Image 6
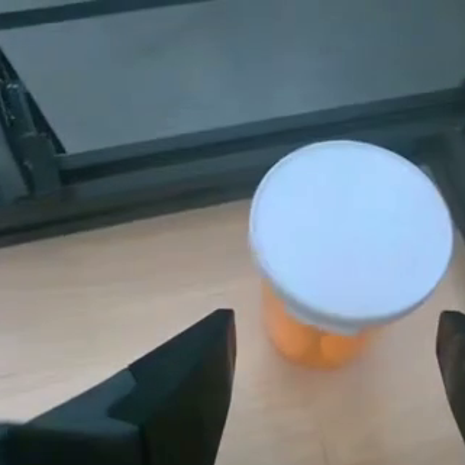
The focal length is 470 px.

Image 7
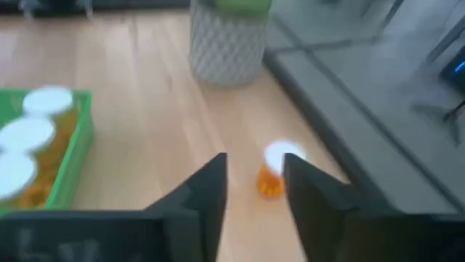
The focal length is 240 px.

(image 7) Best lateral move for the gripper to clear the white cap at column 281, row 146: left.
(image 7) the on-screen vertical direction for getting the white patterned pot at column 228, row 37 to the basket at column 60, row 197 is down
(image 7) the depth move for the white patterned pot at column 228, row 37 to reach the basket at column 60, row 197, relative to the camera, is closer
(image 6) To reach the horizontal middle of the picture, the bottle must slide left.
